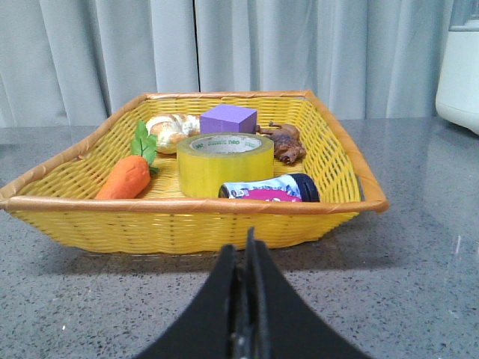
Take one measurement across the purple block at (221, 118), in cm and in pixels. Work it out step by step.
True span ≈ 7.9 cm
Opposite edges: (200, 118), (257, 118)
Span in pixels = 257 - 200 = 57 px
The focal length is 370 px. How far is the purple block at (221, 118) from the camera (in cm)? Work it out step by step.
Depth = focal length * true span / span in pixels = 370 * 7.9 / 57 = 51.3 cm
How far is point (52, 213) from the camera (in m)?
0.267
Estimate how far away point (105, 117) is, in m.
0.779
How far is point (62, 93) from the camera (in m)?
0.759
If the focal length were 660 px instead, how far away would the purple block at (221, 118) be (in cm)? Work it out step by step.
Depth = focal length * true span / span in pixels = 660 * 7.9 / 57 = 91.5 cm
